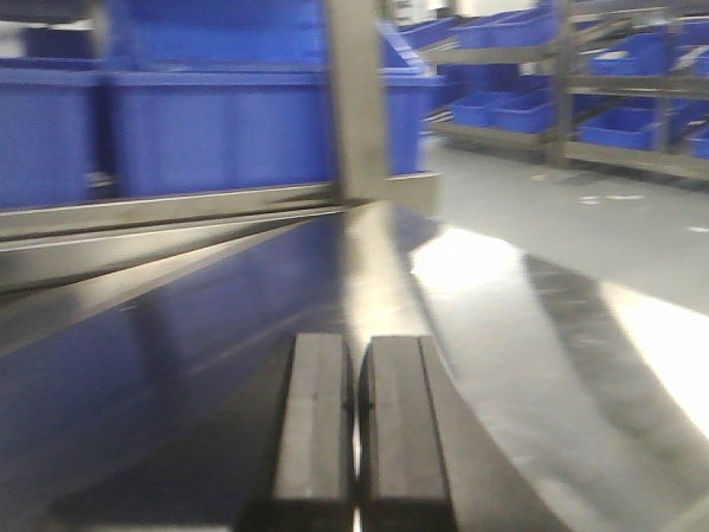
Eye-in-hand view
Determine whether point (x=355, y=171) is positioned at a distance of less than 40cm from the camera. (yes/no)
no

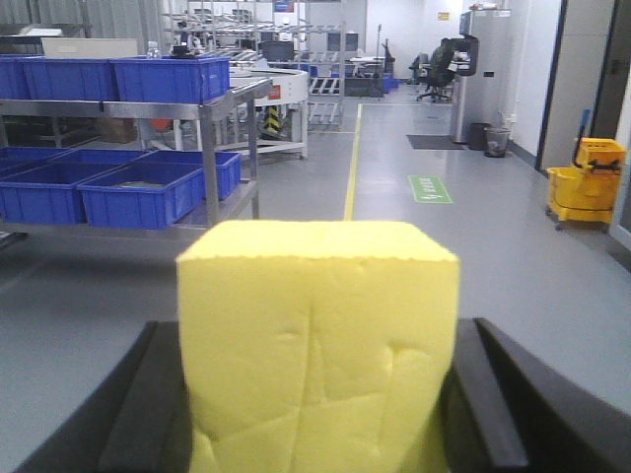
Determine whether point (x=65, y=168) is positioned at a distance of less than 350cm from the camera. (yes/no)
yes

